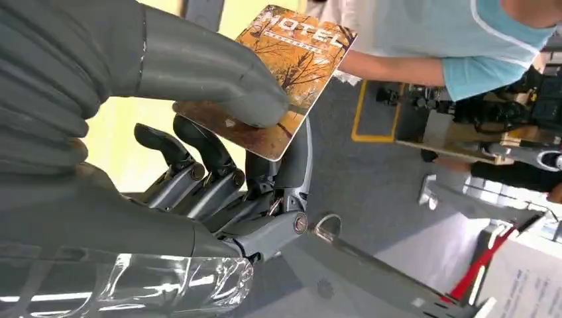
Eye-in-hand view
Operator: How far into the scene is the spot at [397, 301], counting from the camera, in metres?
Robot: 1.078m
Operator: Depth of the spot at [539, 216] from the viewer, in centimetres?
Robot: 231.1cm
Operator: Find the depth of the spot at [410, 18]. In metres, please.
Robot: 0.692m
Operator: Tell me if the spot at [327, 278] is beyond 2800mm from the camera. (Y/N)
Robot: N
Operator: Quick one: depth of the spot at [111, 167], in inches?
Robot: 14.4in
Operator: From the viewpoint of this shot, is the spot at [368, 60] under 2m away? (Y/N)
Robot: Y
